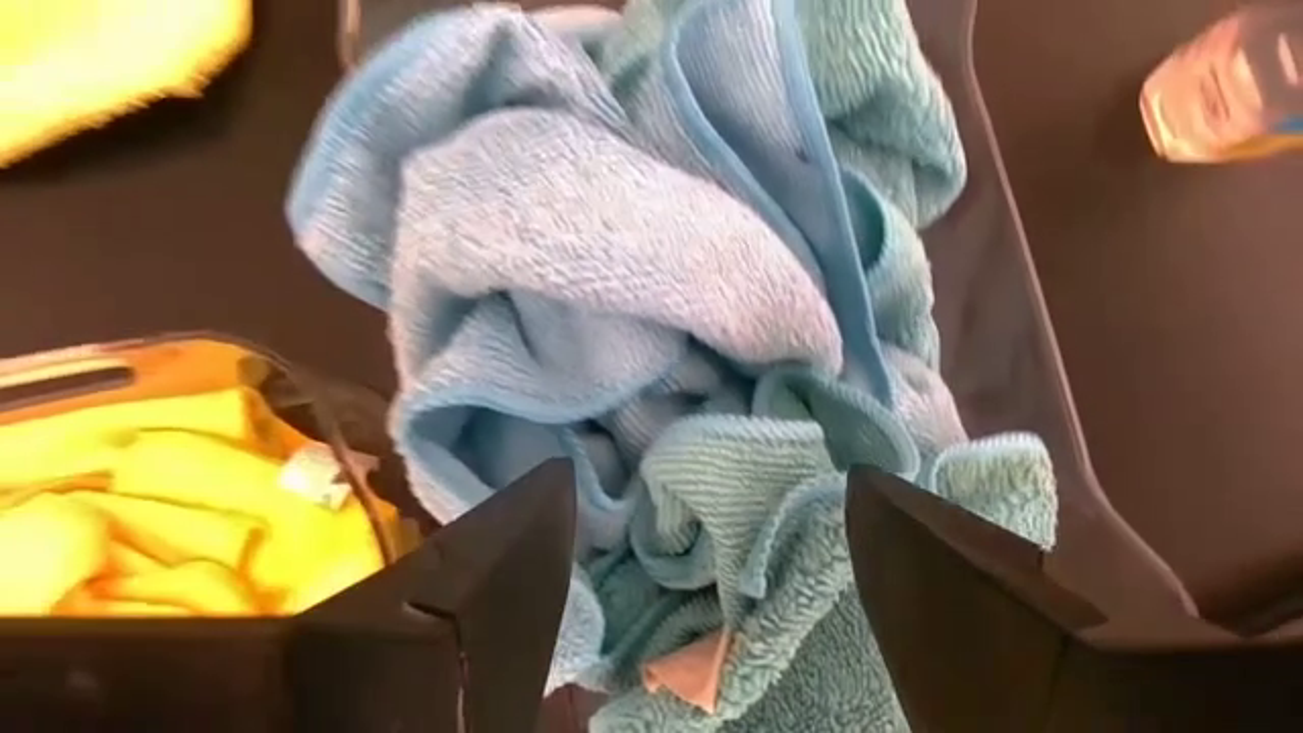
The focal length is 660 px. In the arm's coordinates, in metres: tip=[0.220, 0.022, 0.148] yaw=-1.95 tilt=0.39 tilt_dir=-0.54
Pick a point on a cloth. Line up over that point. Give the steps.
Cloth: at (102, 58)
Spot straight below the gripper: (701, 467)
Error right in the image ≈ -0.195 m
Error up in the image ≈ 0.129 m
Image right, in the arm's axes = (cos(yaw), sin(yaw)) = (cos(-1.95), sin(-1.95)) = (-0.370, -0.929)
Image up, in the arm's axes = (-sin(yaw), cos(yaw)) = (0.929, -0.370)
Move = error right · image right + error up · image up = -0.195 · (-0.370, -0.929) + 0.129 · (0.929, -0.370) = (0.192, 0.133) m
Target = tip + move = (0.220, 0.022) + (0.192, 0.133) = (0.412, 0.155) m
Distance to move = √(0.192² + 0.133²) = 0.234 m
Lined up before the move (within 0.02 m)? 0.234 ≥ 0.02, so no
